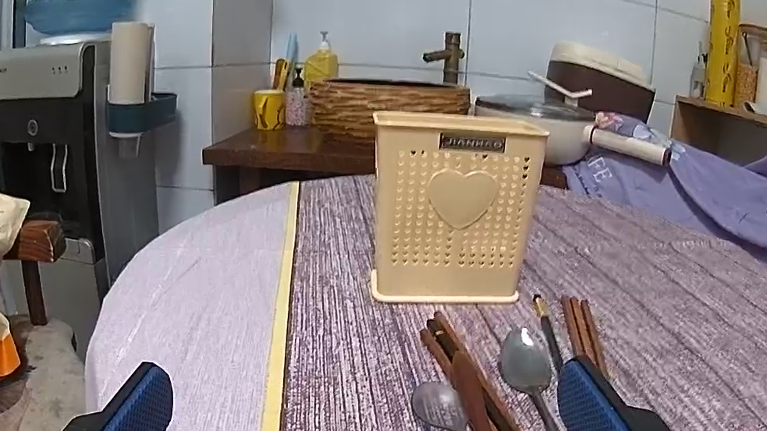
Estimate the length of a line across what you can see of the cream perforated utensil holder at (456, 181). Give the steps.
Real size ≈ 13.2 cm
Edge pixels: (376, 206), (533, 209)
Size in pixels = √((533 − 376)² + (209 − 206)²) = 157 px
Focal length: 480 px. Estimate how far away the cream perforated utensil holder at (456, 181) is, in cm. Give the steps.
Depth = focal length × real size ÷ size in pixels = 480 × 13.2 ÷ 157 = 40.4 cm
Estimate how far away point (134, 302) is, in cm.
38.5
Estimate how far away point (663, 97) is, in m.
1.268
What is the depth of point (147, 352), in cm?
31.8
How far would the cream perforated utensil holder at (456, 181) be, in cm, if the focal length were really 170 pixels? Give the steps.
Depth = focal length × real size ÷ size in pixels = 170 × 13.2 ÷ 157 = 14.3 cm
